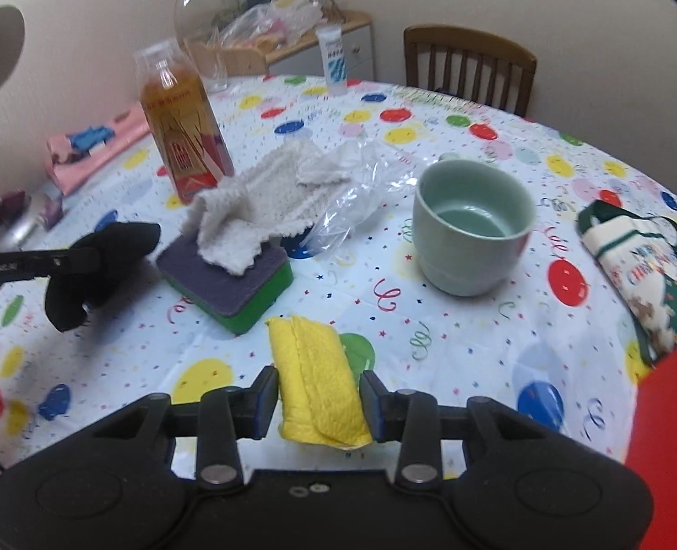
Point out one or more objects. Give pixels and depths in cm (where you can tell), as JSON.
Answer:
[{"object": "white fluffy towel", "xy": [254, 203]}, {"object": "clear plastic bag", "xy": [355, 186]}, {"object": "pale green mug", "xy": [473, 226]}, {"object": "folded yellow cloth", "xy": [313, 382], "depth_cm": 13.4}, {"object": "red box", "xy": [667, 441]}]

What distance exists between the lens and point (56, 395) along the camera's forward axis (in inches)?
8.58

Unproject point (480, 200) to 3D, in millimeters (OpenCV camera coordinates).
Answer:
(115, -61, 254)

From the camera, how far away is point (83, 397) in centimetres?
21.8

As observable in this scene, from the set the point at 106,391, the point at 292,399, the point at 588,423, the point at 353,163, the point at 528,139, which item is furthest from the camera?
the point at 528,139

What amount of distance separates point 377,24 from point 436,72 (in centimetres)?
27.2

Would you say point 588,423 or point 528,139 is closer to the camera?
point 588,423

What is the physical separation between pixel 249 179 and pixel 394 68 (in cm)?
101.9

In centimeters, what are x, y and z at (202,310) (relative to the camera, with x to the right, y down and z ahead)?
(-11.0, 2.8, 26.0)

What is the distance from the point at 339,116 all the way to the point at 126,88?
25.28 inches

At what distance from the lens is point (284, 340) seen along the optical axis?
14.8 cm

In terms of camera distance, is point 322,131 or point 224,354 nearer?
point 224,354

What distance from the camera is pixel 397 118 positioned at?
446mm

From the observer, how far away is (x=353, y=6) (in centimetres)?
94.3

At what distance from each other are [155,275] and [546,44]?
1195mm

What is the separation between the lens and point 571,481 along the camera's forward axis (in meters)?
0.044

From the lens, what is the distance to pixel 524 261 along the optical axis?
0.270 m

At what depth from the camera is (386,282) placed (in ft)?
0.882
